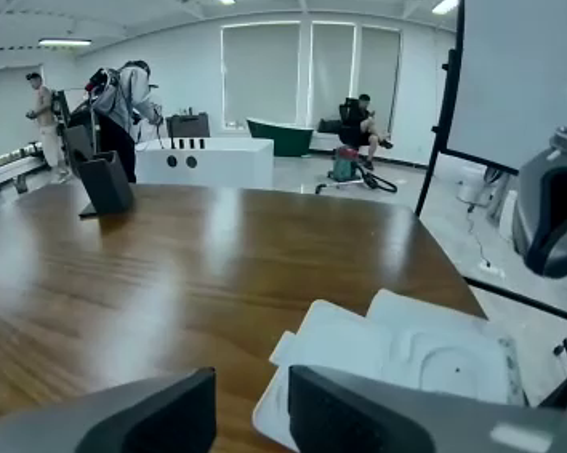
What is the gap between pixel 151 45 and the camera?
380.0 centimetres

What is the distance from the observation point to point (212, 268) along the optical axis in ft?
0.83

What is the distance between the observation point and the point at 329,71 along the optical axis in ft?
12.71

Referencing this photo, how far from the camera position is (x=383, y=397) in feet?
0.21

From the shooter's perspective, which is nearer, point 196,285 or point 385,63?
point 196,285

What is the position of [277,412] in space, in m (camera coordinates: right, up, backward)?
(0.000, -0.116, -0.127)

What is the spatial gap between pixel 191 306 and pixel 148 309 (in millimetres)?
40

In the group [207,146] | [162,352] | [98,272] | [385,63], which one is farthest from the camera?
[385,63]

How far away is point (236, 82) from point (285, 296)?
492.7cm

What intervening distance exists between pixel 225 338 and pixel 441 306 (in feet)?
0.72

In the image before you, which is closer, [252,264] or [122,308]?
[122,308]

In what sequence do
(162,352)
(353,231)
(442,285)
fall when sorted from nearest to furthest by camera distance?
(162,352)
(442,285)
(353,231)

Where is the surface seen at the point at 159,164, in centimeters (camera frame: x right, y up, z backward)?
(-109.8, 58.3, -196.7)

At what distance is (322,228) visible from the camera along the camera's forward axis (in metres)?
0.36

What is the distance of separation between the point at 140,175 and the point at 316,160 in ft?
9.89

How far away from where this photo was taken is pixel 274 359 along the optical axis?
0.538 feet

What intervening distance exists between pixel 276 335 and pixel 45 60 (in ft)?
21.18

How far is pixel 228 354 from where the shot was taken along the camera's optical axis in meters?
0.16

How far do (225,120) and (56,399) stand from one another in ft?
16.62

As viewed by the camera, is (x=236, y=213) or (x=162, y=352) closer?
(x=162, y=352)

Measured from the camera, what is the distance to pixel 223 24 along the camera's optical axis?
3.65 meters

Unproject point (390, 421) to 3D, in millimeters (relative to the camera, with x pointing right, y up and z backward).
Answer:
(32, -54, -55)

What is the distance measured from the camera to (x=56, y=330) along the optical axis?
0.14m
